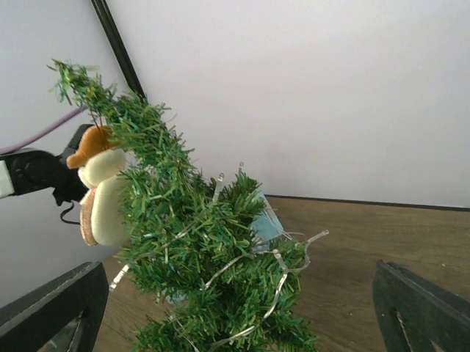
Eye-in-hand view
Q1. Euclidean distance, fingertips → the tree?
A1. The straight-line distance between the gripper tips and the tree is 0.139 metres.

